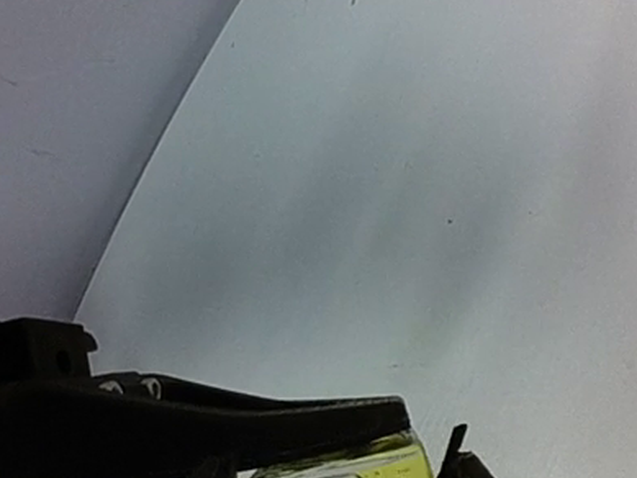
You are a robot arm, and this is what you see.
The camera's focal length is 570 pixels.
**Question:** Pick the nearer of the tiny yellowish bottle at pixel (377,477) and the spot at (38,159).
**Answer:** The tiny yellowish bottle at pixel (377,477).

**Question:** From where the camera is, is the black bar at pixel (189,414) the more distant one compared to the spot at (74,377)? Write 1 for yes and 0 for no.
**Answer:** 0

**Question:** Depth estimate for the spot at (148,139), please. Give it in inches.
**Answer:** Around 24.2 in.

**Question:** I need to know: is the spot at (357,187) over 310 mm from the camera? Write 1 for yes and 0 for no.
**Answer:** 1

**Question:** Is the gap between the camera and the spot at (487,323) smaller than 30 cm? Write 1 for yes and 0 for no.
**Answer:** 0

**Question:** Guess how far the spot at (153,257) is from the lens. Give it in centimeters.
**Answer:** Around 55.8 cm.

